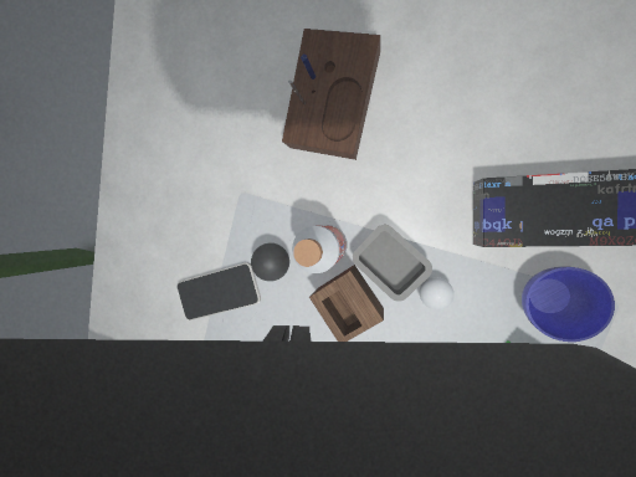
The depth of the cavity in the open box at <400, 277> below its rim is 3cm.
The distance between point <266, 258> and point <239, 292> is 10cm.
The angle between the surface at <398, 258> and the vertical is 90°.
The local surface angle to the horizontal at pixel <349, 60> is 0°.
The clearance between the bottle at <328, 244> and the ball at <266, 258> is 3cm.
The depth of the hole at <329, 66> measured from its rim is 1cm.
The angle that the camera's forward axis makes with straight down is 13°.
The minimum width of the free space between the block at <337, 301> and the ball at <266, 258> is 5cm.
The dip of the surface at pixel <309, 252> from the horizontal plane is 0°.
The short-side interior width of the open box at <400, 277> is 5cm.
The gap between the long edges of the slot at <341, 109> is 5cm.
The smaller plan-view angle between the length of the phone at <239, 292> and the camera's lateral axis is 16°.
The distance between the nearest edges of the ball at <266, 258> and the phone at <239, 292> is 2cm.
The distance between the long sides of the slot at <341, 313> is 3cm.
